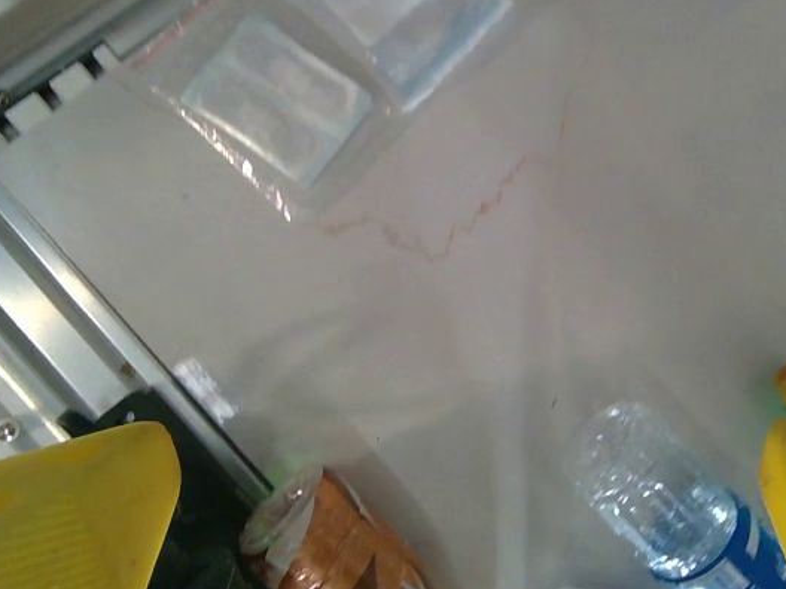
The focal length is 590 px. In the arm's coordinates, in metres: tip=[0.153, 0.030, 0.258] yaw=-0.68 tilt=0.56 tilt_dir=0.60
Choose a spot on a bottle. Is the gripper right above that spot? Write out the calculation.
Bottle: at (700, 540)
Where the gripper would land: (391, 333)
Offset right in the image ≈ 0.156 m
Offset up in the image ≈ -0.108 m
Image right, in the arm's axes = (cos(yaw), sin(yaw)) = (cos(-0.68), sin(-0.68)) = (0.778, -0.629)
Image up, in the arm's axes = (-sin(yaw), cos(yaw)) = (0.629, 0.778)
Move = offset right · image right + offset up · image up = 0.156 · (0.778, -0.629) + (-0.108) · (0.629, 0.778) = (0.053, -0.182) m
New position = tip + move = (0.153, 0.030) + (0.053, -0.182) = (0.206, -0.152) m
Length of the move = √(0.053² + (-0.182)²) = 0.190 m
Lined up (within 0.02 m)? 0.190 ≥ 0.02, so no
